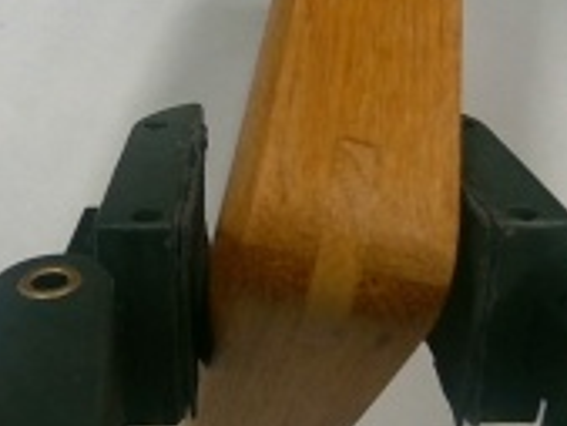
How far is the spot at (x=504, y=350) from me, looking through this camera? Roughly 0.084 meters.
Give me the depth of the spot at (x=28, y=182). Roughly 0.206 meters.
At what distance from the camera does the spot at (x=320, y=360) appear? Roughly 0.087 meters.
